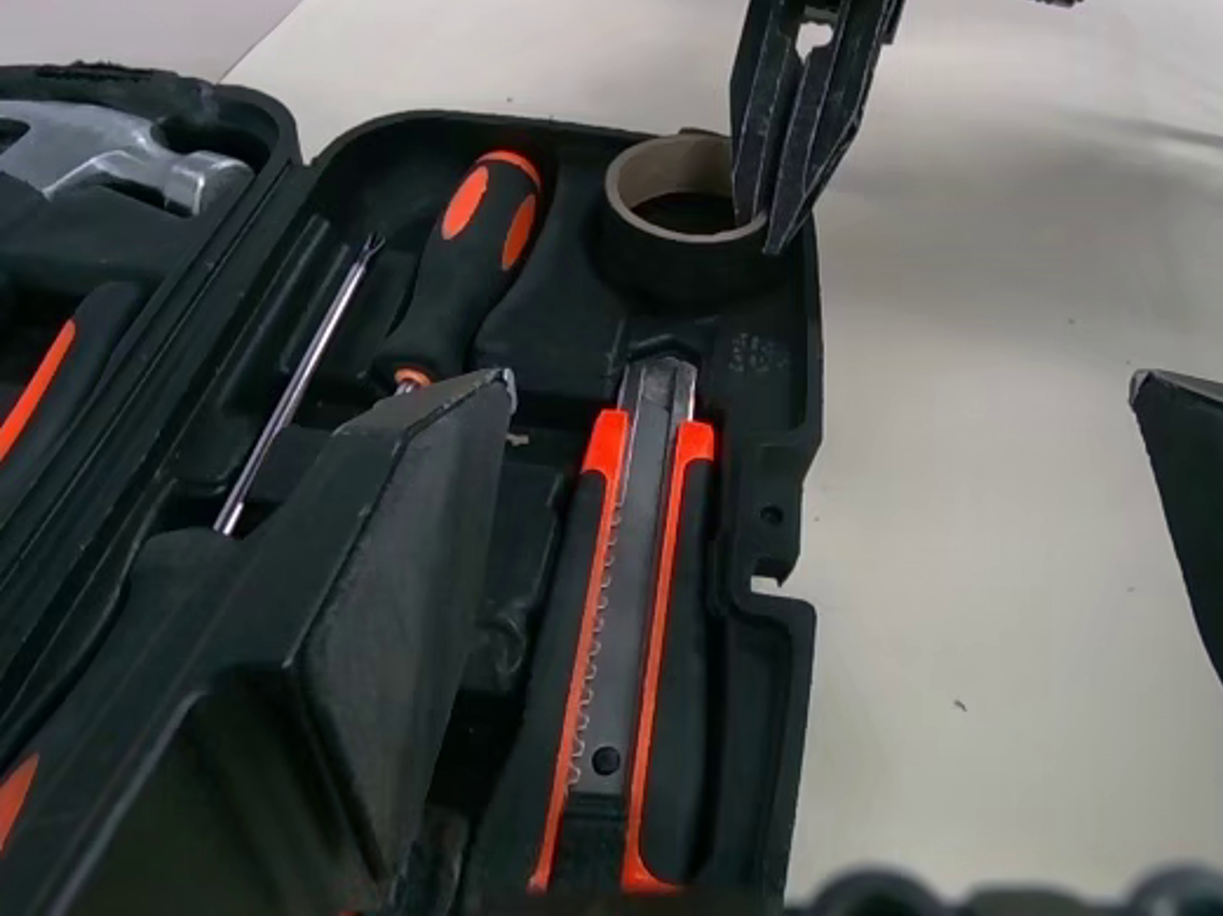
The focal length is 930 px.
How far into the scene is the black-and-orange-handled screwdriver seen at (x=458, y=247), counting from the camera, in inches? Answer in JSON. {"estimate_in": 9.6}
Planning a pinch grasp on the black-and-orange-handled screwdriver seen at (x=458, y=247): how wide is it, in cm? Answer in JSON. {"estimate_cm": 2.3}
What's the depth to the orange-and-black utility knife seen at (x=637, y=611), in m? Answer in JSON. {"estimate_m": 0.191}
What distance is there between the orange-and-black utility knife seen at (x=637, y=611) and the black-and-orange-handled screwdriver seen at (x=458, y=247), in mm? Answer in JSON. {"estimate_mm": 111}
